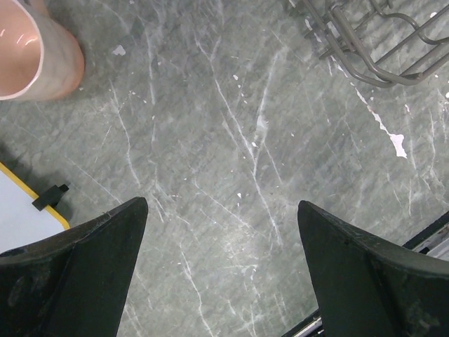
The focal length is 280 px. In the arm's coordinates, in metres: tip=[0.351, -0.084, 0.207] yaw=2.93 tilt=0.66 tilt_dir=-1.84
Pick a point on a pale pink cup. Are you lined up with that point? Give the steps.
Pale pink cup: at (49, 55)
Going straight down, the gripper lands at: (220, 152)
Error right in the image: about -0.149 m
Error up in the image: about 0.098 m
Image right, in the arm's axes = (cos(yaw), sin(yaw)) = (cos(2.93), sin(2.93)) = (-0.978, 0.210)
Image up, in the arm's axes = (-sin(yaw), cos(yaw)) = (-0.210, -0.978)
Move = error right * image right + error up * image up = -0.149 * (-0.978, 0.210) + 0.098 * (-0.210, -0.978) = (0.125, -0.127) m
Target = tip + move = (0.351, -0.084) + (0.125, -0.127) = (0.476, -0.211) m
Distance to move = sqrt(0.125^2 + (-0.127)^2) = 0.178 m
Lined up (within 0.02 m)? 0.178 >= 0.02, so no
